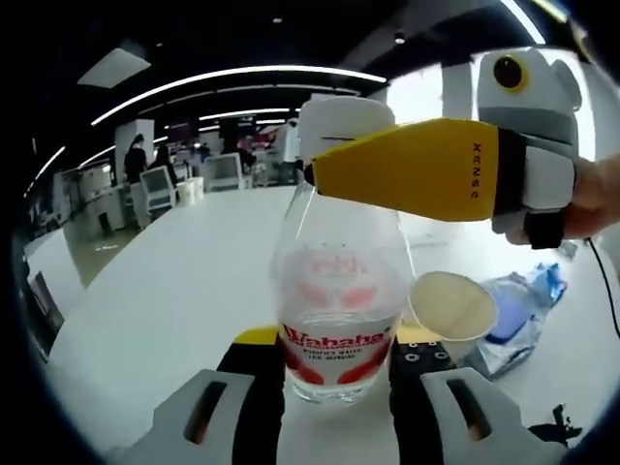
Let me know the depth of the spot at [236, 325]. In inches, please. approx. 7.2 in
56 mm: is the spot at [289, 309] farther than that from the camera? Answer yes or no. yes
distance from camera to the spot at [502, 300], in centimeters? approx. 19.4 cm
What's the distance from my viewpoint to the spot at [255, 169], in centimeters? approx. 254.3 cm
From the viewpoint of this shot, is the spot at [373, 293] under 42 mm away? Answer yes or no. no
